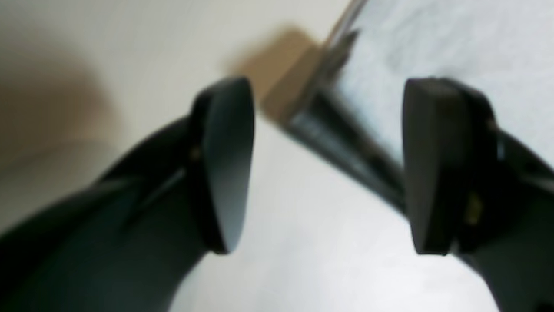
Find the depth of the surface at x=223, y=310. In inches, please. 6.4
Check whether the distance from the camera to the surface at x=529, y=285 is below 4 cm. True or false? false
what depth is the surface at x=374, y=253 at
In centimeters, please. 19.2
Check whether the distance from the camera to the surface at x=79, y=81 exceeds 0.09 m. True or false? true
